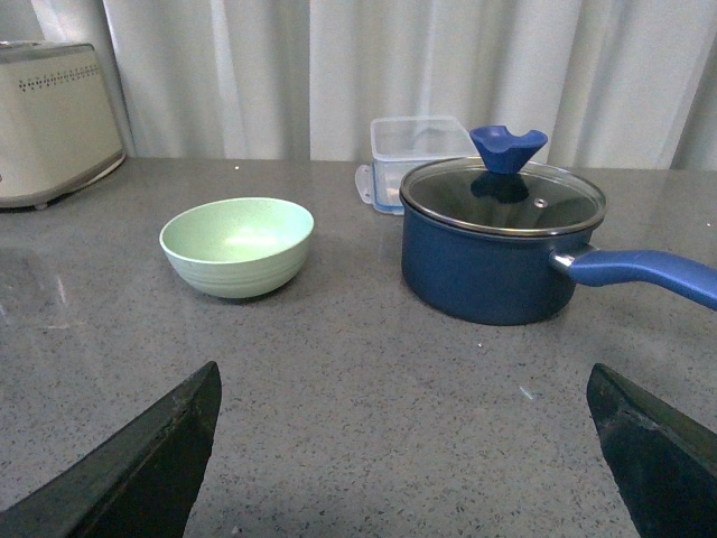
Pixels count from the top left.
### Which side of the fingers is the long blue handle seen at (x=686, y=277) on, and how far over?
Right: 18.1 centimeters

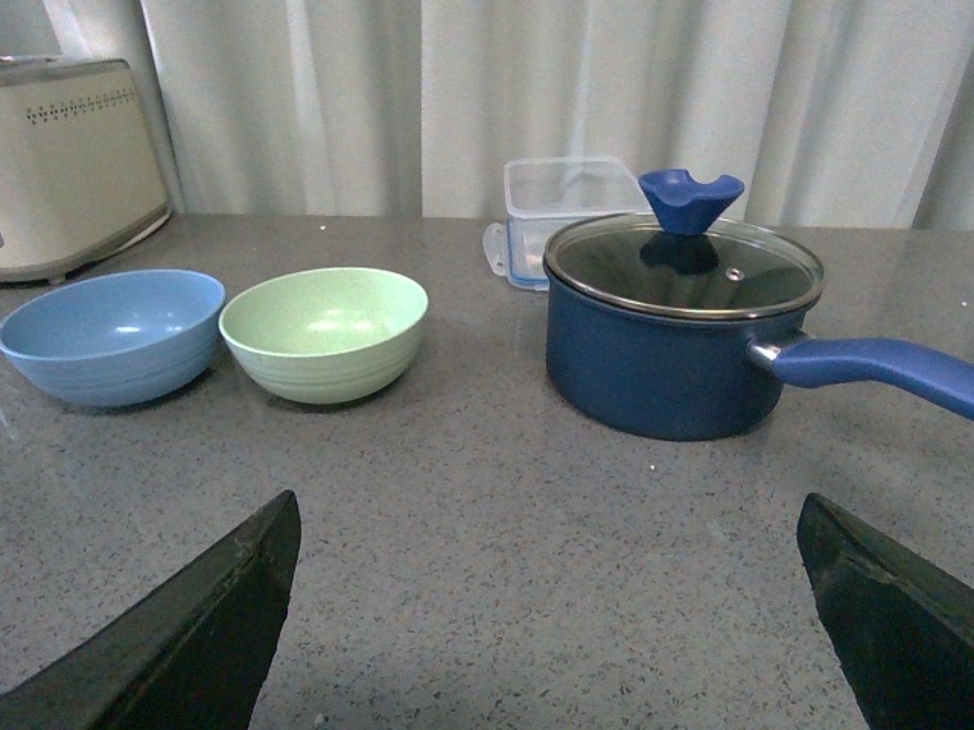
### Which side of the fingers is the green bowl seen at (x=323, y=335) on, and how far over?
Left: 13.3 centimeters

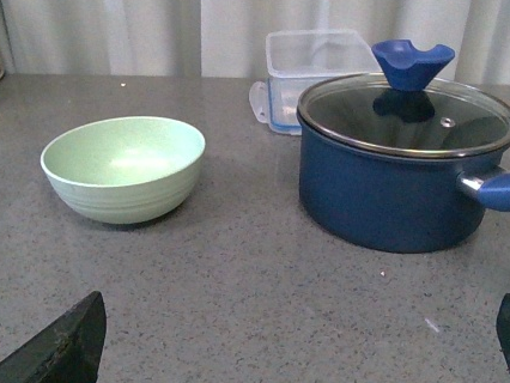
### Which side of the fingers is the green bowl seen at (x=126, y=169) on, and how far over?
Left: 13.1 centimeters

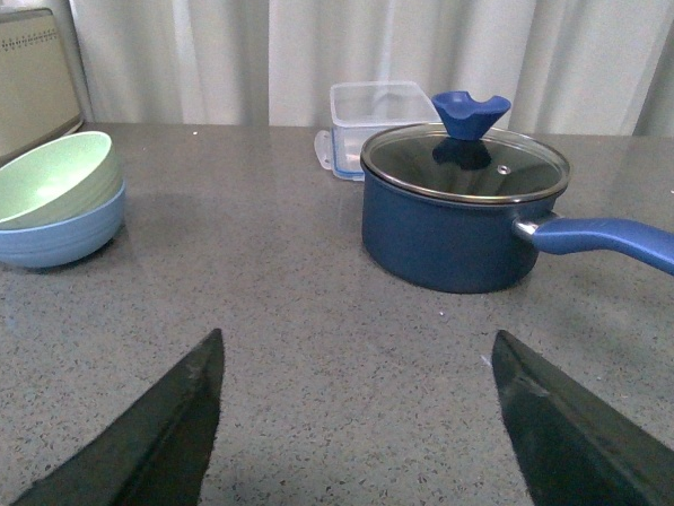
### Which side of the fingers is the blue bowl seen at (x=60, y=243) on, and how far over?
Left: 21.4 centimeters

